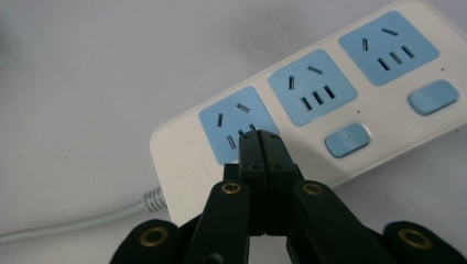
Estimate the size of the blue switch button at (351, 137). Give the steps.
Actual size ~ 1.9 cm
Endpoints: (328, 150), (366, 130)
Apparent size = sqrt((366 - 328)**2 + (150 - 130)**2) = 43 px
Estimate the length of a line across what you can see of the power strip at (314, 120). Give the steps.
Actual size ~ 6.9 cm
Endpoints: (284, 60), (345, 181)
Apparent size = sqrt((345 - 284)**2 + (181 - 60)**2) = 136 px
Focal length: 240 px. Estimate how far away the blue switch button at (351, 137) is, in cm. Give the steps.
Distance from the camera = focal length * actual size / apparent size = 240 * 1.9 / 43 = 10.6 cm
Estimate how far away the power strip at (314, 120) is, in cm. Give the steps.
Distance from the camera = focal length * actual size / apparent size = 240 * 6.9 / 136 = 12.2 cm
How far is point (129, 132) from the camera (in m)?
0.18
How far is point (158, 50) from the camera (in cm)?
19.4
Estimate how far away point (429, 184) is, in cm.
12.0
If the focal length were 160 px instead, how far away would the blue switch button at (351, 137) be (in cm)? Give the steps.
Distance from the camera = focal length * actual size / apparent size = 160 * 1.9 / 43 = 7.1 cm
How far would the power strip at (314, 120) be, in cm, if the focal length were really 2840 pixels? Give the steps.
Distance from the camera = focal length * actual size / apparent size = 2840 * 6.9 / 136 = 144.1 cm
